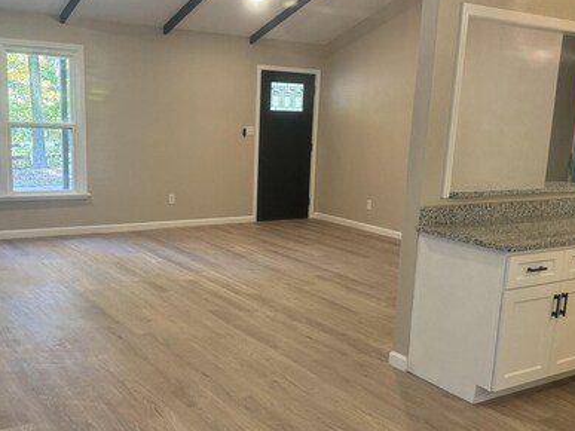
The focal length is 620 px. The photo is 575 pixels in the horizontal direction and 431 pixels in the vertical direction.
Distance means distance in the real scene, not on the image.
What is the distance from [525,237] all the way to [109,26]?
18.4 ft

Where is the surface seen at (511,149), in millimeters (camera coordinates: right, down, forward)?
(1499, -439, 4221)

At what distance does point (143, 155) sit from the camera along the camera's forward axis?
7.54 meters

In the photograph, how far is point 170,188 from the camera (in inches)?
307

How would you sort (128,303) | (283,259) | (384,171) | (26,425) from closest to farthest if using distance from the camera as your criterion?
(26,425) < (128,303) < (283,259) < (384,171)

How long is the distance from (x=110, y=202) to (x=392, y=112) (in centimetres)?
359

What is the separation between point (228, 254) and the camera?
6.47 m

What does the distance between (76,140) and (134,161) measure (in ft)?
2.40

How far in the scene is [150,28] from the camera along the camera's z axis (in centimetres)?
741

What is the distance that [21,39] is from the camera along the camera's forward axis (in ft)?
21.6

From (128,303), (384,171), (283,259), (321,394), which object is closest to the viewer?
(321,394)

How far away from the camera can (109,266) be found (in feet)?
18.7

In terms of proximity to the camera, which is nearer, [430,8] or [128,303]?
[430,8]

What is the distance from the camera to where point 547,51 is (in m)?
4.21

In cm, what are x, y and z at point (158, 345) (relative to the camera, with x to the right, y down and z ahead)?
(-81, 81, 377)

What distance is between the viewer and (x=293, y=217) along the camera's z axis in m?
8.91

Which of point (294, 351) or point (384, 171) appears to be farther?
point (384, 171)

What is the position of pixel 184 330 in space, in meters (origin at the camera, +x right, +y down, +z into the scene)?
(-0.69, 0.77, 4.06)

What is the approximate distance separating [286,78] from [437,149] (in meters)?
5.42

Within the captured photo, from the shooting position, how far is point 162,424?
2792 millimetres

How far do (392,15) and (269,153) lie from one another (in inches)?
94.2

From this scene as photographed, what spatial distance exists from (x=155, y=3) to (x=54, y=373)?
4732mm
